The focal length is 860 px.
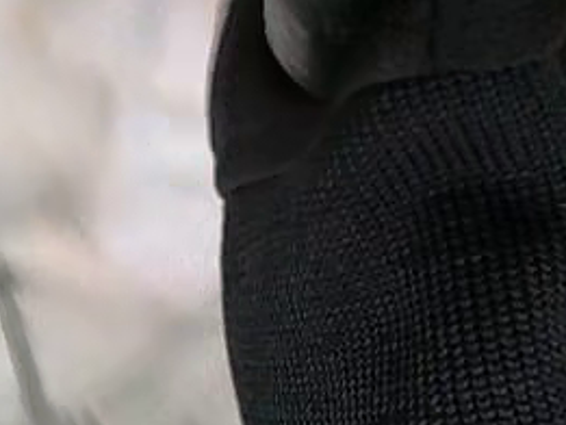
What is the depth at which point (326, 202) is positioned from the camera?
0.070 metres

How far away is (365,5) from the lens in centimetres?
6.3

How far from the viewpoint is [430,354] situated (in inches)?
2.48

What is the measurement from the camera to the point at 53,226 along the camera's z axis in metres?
1.070

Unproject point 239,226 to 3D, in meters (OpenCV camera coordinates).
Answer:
(-0.004, 0.001, 0.088)

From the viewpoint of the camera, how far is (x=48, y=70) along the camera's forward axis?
3.175ft

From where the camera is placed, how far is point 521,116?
0.060m

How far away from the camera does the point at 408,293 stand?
0.064 meters

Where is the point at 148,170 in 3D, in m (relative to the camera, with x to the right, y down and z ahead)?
(-0.151, -0.048, 1.002)

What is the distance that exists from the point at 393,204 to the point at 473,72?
0.011 m

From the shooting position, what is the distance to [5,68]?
3.207 feet

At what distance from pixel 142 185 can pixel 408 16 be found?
96.9 centimetres

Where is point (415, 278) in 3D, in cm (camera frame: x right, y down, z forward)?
(1.0, 0.5, 6.3)

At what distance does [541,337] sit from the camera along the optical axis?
6.2 cm
